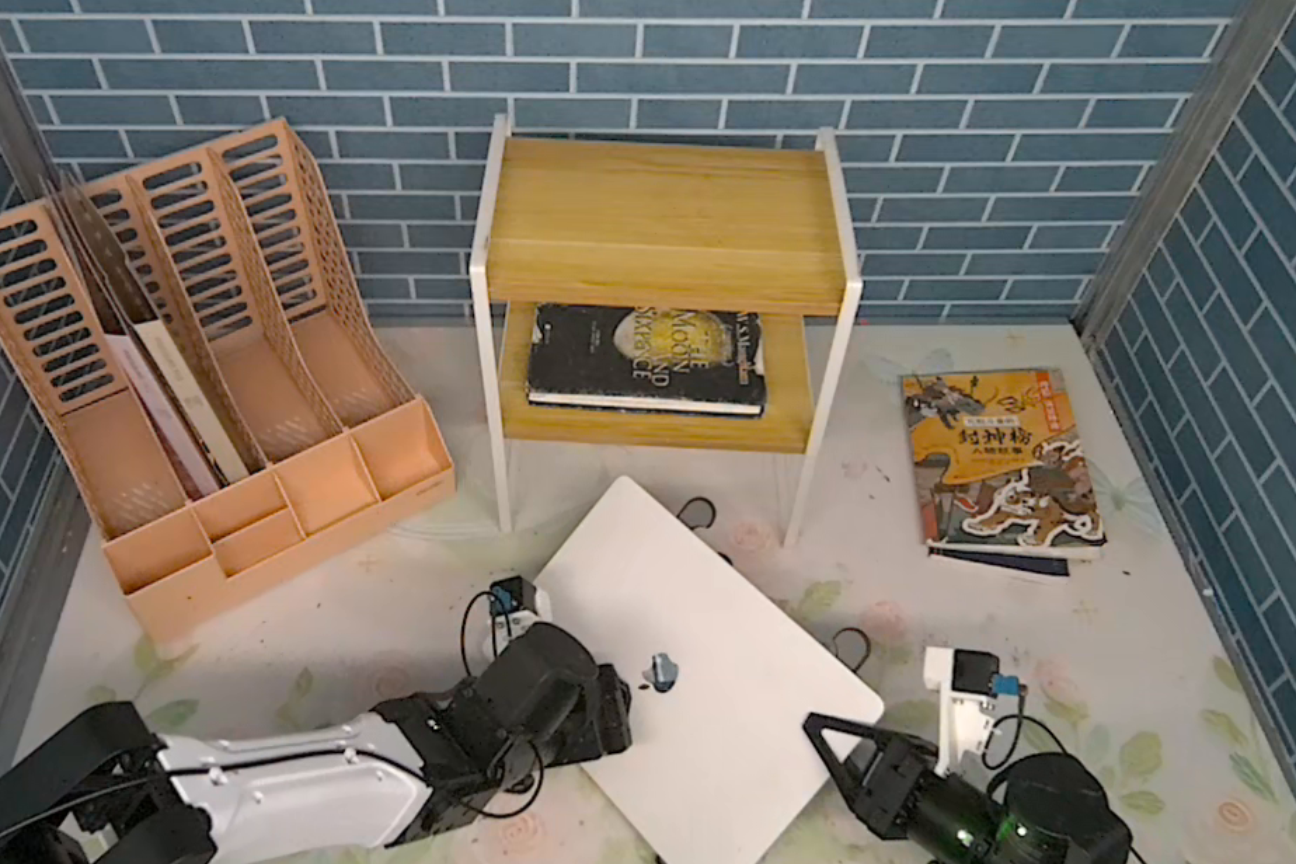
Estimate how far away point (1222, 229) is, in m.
1.043
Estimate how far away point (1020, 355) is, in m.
1.220
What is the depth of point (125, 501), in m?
1.075
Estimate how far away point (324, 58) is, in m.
1.003
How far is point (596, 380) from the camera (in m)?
0.937
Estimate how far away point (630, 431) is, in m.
0.930
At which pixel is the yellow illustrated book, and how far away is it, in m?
(999, 459), 1.085 m
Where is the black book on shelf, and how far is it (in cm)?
(581, 356), 96.1 cm
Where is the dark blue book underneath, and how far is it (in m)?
(1009, 560), 1.014 m
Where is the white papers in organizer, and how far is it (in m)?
(201, 449), 0.929 m
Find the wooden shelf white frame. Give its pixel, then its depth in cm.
(763, 229), 84.2 cm
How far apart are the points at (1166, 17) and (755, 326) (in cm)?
48.5
